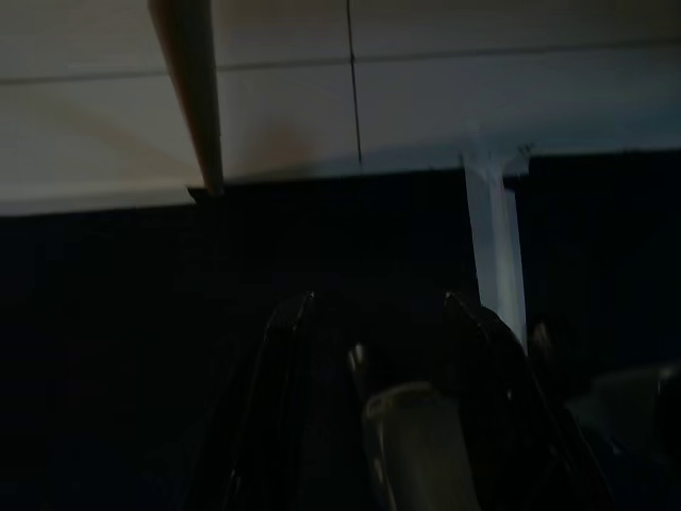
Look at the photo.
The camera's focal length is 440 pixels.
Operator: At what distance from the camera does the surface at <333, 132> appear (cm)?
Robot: 65.3 cm.
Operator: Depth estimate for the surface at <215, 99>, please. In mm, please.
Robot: 386 mm.
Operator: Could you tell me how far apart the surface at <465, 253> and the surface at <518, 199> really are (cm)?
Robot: 11.8 cm.
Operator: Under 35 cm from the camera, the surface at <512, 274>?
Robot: Nope.
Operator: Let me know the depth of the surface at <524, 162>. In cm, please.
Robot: 66.1 cm.
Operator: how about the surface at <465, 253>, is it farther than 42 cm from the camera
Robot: Yep.
